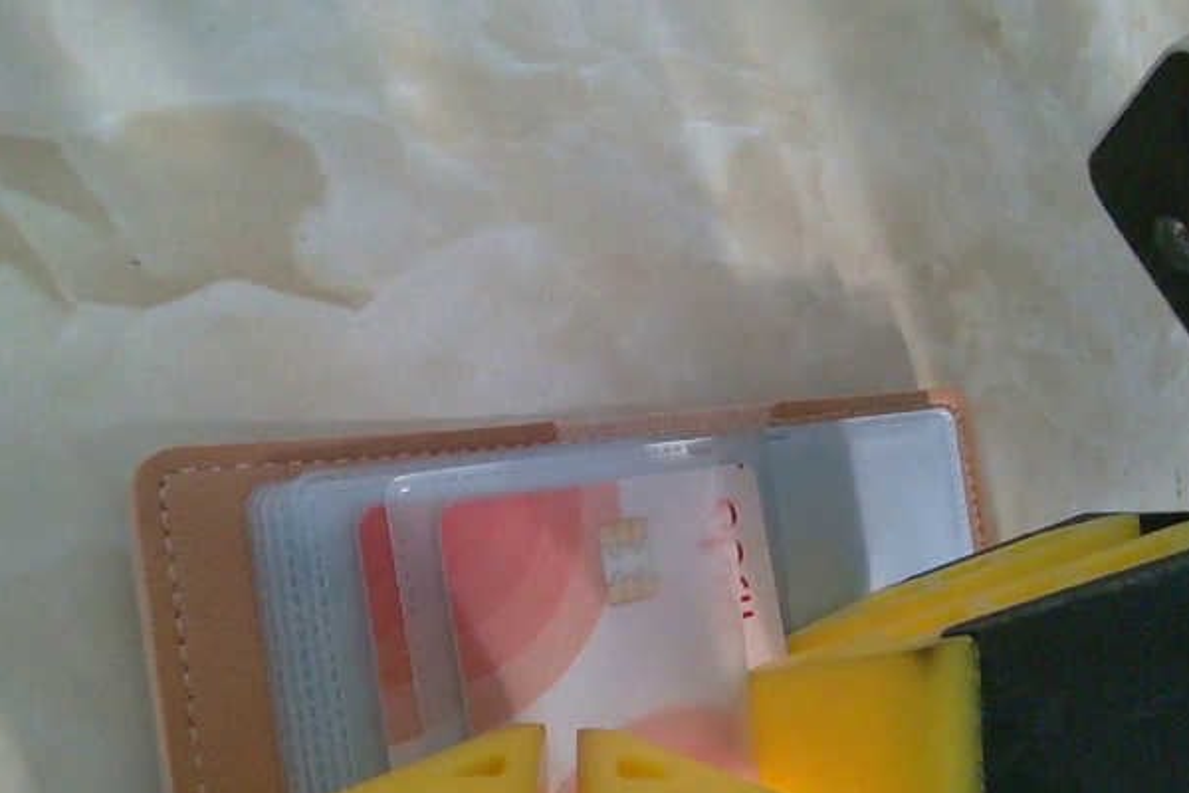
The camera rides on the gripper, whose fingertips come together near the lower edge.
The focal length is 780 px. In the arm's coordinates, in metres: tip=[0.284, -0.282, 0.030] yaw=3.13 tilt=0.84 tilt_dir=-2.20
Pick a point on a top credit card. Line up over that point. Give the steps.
Top credit card: pixel (589, 597)
Going straight down, the gripper lands at: (493, 749)
Offset right in the picture ≈ 0.006 m
Offset up in the picture ≈ 0.020 m
Picture right, in the arm's axes = (cos(yaw), sin(yaw)) = (cos(3.13), sin(3.13)) = (-1.000, 0.012)
Picture up, in the arm's axes = (-sin(yaw), cos(yaw)) = (-0.012, -1.000)
Move = offset right × picture right + offset up × picture up = 0.006 × (-1.000, 0.012) + 0.020 × (-0.012, -1.000) = (-0.006, -0.020) m
Goal = tip + move = (0.284, -0.282) + (-0.006, -0.020) = (0.278, -0.302) m
Length of the move = √((-0.006)² + (-0.020)²) = 0.021 m
Lined up before the move (within 0.02 m)? 0.021 ≥ 0.02, so no
